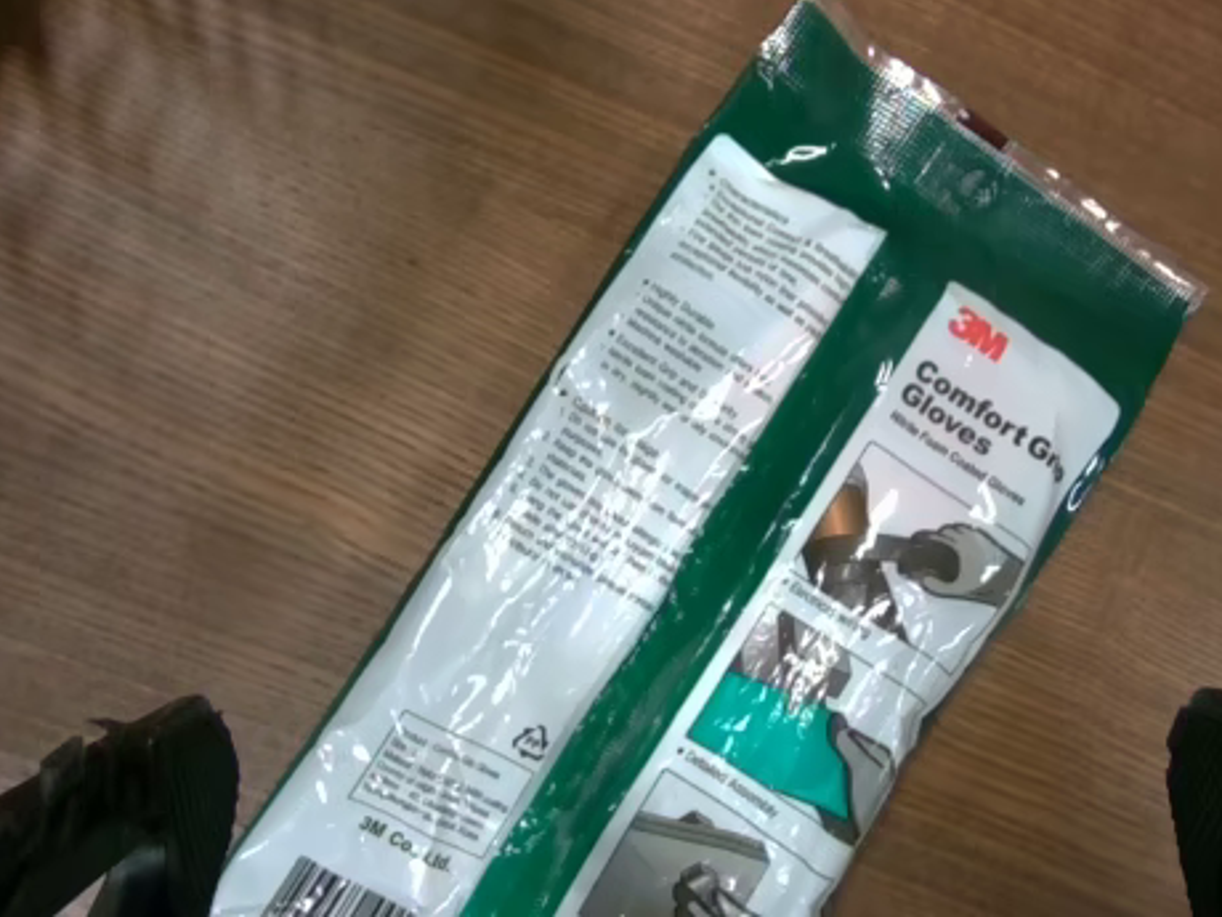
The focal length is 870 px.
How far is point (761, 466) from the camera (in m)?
0.218
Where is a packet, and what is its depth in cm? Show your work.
Location: (747, 572)
Edge pixels: (504, 443), (928, 721)
Span in the image = √((928 - 504)² + (721 - 443)²) = 507 px
Real span ≈ 12.7 cm
Distance from the camera = focal length · real span / span in the image = 870 · 12.7 / 507 = 21.8 cm
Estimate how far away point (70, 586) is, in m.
0.200
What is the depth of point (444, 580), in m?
0.204
